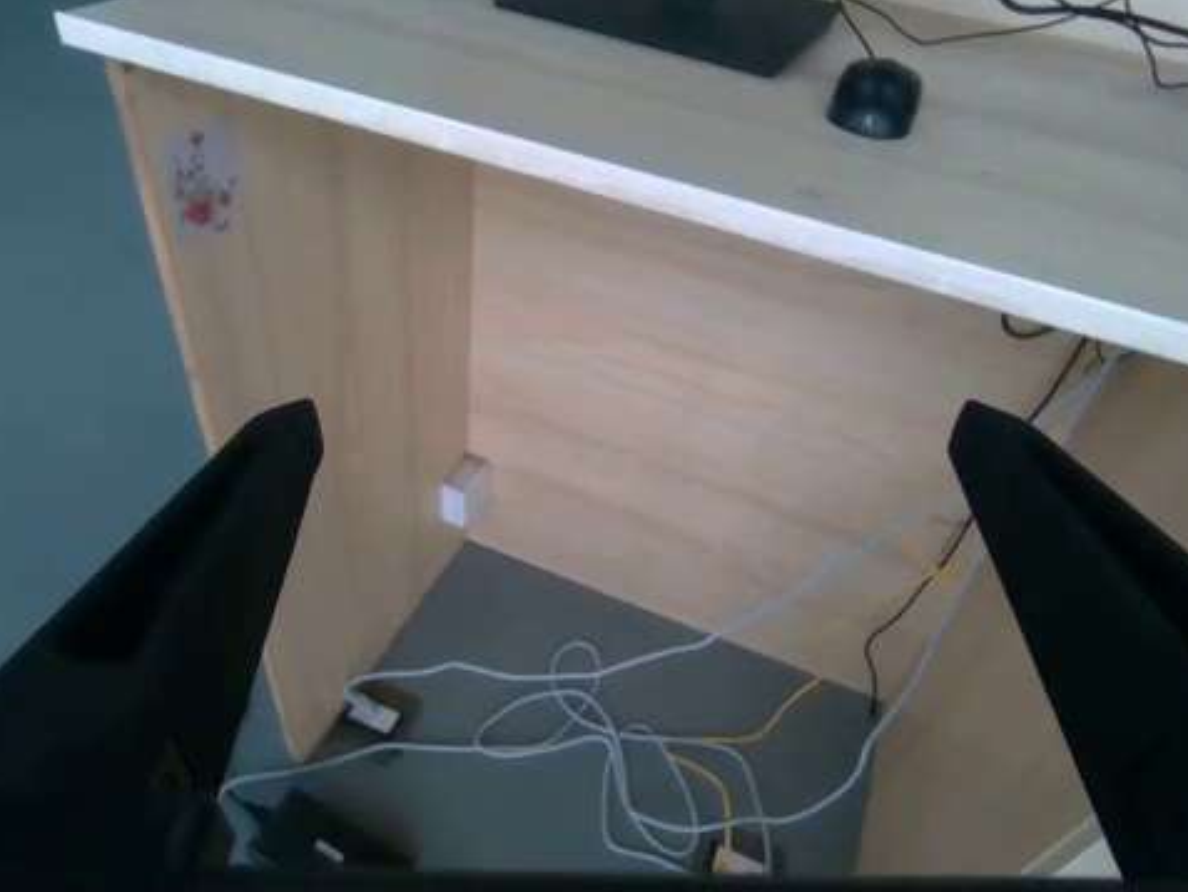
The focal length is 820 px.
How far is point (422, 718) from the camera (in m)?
1.24
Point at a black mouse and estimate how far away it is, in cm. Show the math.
Position in the image: (877, 85)
Endpoints: (837, 85), (915, 111)
Size in pixels = sqrt((915 - 837)^2 + (111 - 85)^2) = 82 px
Real size ≈ 4.9 cm
Depth = focal length * real size / size in pixels = 820 * 4.9 / 82 = 49.0 cm
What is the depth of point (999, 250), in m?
0.41
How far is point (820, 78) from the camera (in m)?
0.54
